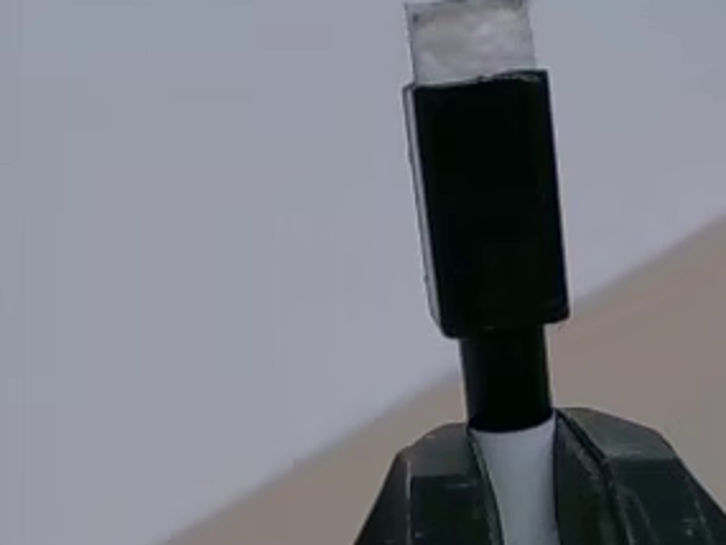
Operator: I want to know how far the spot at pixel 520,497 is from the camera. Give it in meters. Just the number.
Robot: 0.092
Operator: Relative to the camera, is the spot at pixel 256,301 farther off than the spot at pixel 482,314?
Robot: Yes.
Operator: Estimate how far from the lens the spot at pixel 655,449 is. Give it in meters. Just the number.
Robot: 0.085
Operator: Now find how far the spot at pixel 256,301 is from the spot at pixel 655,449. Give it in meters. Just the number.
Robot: 0.573
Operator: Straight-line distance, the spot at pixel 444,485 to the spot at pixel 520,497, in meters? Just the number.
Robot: 0.014
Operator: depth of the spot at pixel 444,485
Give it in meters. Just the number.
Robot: 0.081
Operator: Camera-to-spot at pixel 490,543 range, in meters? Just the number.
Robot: 0.072
